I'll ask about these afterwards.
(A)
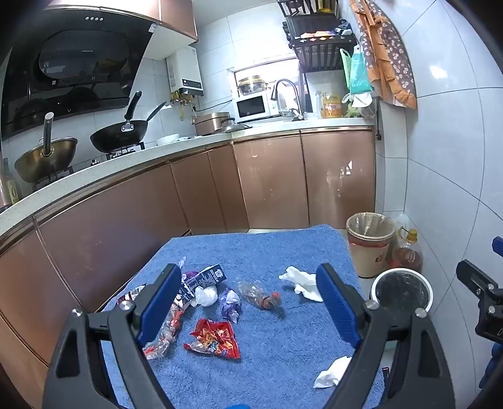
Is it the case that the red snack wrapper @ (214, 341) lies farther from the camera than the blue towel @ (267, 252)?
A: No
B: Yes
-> A
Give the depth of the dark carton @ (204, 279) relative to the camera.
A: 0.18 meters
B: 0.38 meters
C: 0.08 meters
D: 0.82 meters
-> B
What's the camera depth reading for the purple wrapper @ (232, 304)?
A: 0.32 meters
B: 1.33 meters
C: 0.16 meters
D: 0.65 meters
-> A
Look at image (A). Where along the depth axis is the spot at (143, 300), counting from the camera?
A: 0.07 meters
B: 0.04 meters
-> A
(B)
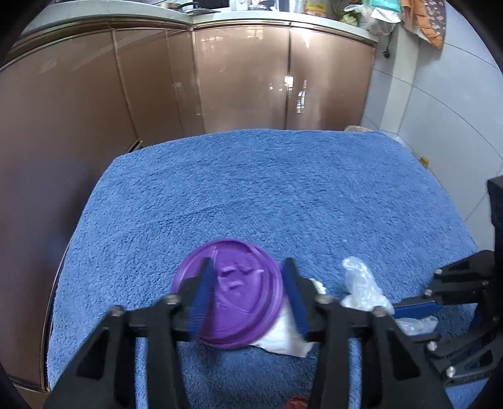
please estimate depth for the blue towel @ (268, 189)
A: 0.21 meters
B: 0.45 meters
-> A
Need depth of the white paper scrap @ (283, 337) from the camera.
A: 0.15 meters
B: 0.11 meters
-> B
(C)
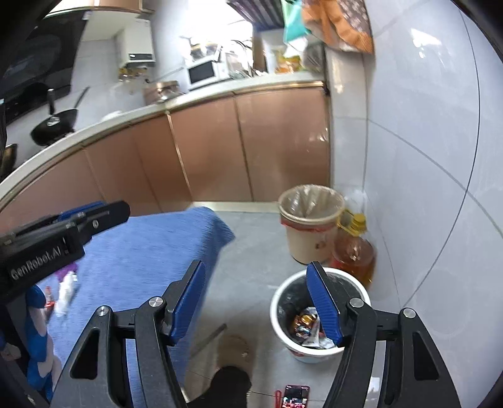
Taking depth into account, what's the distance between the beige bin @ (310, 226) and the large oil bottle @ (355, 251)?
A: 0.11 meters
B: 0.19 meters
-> B
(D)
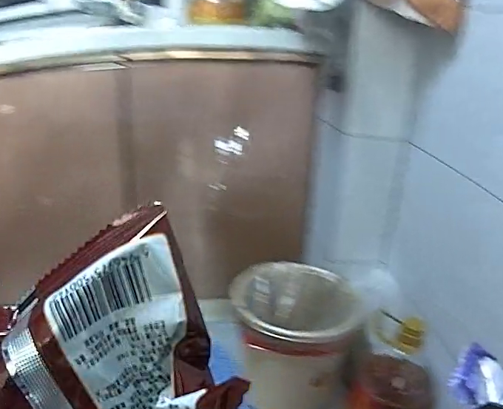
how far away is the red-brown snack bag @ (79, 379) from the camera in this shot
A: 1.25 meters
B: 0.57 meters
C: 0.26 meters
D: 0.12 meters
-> D
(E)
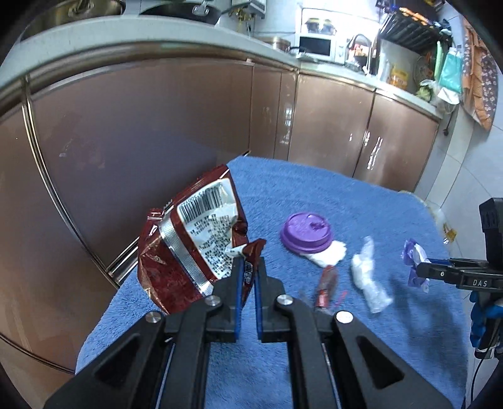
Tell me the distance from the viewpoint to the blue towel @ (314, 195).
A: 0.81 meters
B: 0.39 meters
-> B
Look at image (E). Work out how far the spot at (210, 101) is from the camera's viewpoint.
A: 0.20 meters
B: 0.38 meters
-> B
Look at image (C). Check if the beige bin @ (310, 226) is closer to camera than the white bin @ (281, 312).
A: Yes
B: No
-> B
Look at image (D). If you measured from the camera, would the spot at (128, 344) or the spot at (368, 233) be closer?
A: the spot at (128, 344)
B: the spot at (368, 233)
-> A
